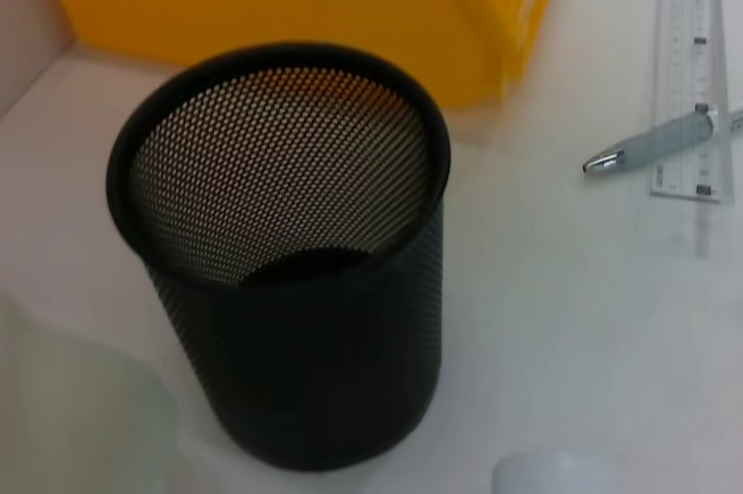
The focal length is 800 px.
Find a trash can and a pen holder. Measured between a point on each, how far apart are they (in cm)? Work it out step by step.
Trash can: at (313, 349), depth ≈ 19.1 cm
Pen holder: at (292, 256), depth ≈ 28.5 cm
Gap across the image ≈ 2.2 cm
Depth gap = 28.5 − 19.1 = 9.4 cm
Distance = √(gap across the image² + depth gap²) = √(2.2² + 9.4²) = 9.7 cm
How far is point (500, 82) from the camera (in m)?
0.305
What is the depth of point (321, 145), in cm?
24.6
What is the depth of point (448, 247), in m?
0.302
